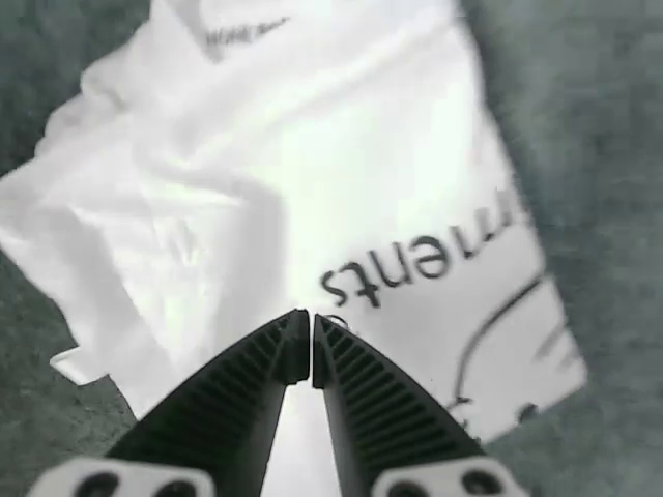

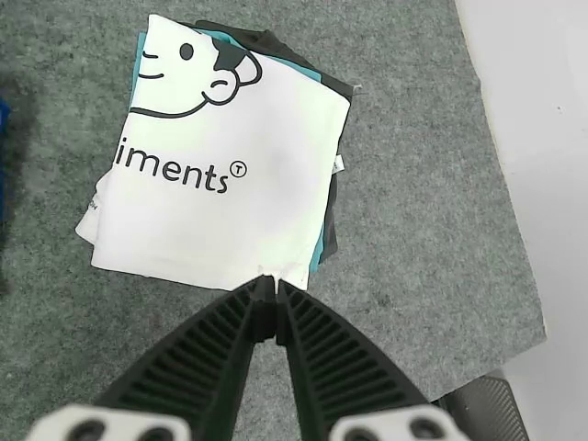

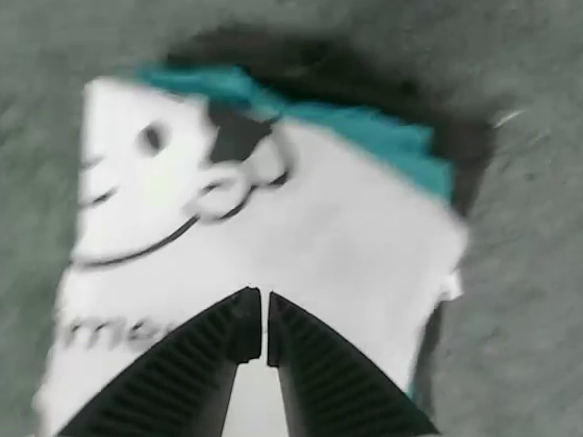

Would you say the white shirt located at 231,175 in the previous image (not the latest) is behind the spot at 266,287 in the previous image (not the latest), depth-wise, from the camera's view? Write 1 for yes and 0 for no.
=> 1
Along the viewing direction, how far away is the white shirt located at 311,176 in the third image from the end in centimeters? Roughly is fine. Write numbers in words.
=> Sixteen centimetres
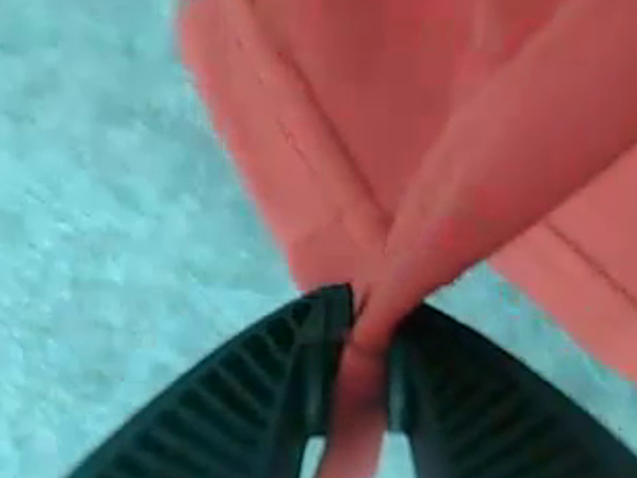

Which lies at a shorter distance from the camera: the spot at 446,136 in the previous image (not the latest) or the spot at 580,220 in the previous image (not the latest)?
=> The spot at 446,136 in the previous image (not the latest)
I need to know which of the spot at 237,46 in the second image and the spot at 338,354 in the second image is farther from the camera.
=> The spot at 237,46 in the second image
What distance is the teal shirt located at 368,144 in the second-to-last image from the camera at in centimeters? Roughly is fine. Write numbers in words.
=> Eighteen centimetres
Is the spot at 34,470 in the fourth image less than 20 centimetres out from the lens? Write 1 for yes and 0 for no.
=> 0
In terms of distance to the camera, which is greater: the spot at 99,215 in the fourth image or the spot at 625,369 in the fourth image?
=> The spot at 99,215 in the fourth image
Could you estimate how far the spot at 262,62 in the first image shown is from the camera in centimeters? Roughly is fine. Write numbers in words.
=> Fifteen centimetres
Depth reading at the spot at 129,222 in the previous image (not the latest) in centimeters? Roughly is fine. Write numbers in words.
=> Eighteen centimetres
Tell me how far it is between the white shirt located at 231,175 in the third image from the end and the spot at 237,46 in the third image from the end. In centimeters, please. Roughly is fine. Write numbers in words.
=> Nine centimetres
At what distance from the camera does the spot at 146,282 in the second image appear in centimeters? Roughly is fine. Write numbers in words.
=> Thirty centimetres
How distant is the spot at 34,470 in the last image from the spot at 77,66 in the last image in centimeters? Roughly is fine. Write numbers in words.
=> Twelve centimetres
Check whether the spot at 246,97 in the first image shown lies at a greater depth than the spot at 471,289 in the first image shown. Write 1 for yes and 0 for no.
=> 0
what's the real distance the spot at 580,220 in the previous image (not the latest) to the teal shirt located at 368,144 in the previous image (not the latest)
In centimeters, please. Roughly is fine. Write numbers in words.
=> Fifteen centimetres
